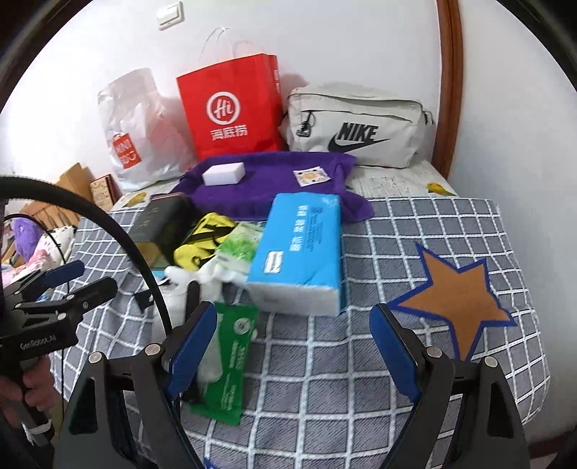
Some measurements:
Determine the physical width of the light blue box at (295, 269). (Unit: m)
0.085 m or so.
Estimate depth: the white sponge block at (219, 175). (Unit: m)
The depth is 0.438 m.
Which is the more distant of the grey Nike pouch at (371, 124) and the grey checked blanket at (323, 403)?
That's the grey Nike pouch.
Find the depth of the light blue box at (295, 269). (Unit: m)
It's about 0.206 m away.
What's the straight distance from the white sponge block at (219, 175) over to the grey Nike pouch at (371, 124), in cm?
Somewhere around 35.2 cm.
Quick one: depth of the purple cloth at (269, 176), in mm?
That's 460 mm.
